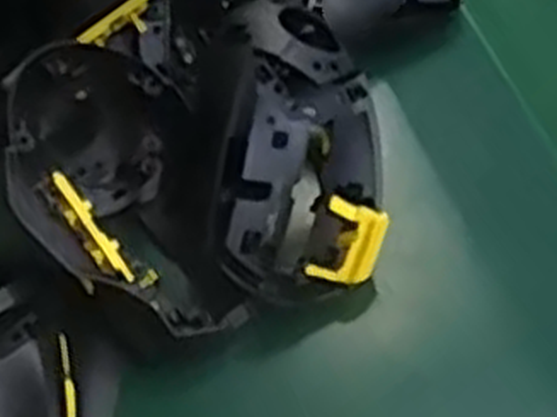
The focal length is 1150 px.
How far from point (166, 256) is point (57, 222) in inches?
2.17

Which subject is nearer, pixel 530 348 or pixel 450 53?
pixel 530 348

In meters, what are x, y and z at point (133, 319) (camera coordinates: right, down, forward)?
(-0.051, 0.039, 0.403)

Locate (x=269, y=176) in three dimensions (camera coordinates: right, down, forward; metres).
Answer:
(-0.003, -0.011, 0.392)

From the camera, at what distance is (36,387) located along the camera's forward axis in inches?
14.13

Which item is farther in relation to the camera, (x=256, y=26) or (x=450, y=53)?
(x=450, y=53)

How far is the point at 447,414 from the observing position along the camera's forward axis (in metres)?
0.40

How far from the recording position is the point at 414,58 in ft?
1.60

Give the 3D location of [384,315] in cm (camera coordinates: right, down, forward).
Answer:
(3.9, 3.9, 42.0)

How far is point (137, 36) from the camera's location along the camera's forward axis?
45.6 centimetres

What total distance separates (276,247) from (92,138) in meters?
0.09

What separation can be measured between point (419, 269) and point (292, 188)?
0.07m

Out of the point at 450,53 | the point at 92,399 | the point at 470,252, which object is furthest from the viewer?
the point at 450,53

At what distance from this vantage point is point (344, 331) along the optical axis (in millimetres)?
417

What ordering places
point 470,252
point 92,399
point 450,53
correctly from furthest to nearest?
point 450,53, point 470,252, point 92,399

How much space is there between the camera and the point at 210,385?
40.5cm

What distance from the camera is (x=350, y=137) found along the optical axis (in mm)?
410

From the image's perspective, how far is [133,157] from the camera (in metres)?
0.43

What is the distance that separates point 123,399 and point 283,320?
6.3 cm

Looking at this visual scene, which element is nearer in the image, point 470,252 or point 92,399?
point 92,399

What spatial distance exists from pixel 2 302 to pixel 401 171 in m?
0.16

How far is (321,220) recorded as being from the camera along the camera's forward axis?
1.323 ft

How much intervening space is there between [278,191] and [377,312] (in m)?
0.06
